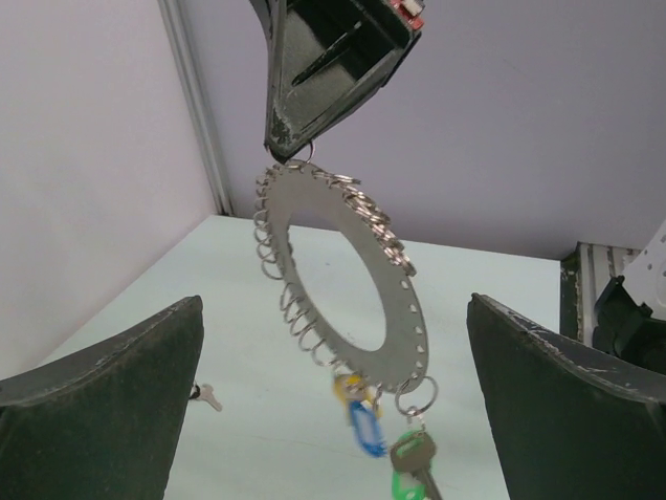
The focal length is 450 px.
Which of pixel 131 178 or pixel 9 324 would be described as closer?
pixel 9 324

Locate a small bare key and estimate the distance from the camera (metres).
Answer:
(205, 394), 0.587 metres

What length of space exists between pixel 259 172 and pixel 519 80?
531mm

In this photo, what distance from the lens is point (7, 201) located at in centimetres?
60.4

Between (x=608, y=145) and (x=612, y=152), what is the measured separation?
0.01 metres

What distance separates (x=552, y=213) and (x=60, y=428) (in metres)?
0.81

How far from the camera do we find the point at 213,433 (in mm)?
540

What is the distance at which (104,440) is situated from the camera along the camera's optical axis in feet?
0.28

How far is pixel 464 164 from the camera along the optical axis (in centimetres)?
76.8

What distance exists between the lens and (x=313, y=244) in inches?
33.60

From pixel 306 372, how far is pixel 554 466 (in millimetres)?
532

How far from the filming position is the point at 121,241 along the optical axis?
786 millimetres

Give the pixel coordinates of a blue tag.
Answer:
(367, 428)

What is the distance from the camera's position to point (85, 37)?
2.209 feet

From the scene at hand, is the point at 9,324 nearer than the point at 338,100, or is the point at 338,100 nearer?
the point at 338,100

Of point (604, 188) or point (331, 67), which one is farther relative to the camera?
point (604, 188)

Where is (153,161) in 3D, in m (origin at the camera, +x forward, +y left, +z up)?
(0.830, 0.330, 0.162)

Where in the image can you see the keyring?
[408,328]

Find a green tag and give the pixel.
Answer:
(403,488)

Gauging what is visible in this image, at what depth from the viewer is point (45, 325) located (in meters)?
0.68

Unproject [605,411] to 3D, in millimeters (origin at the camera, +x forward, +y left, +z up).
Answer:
(72, -44, -26)
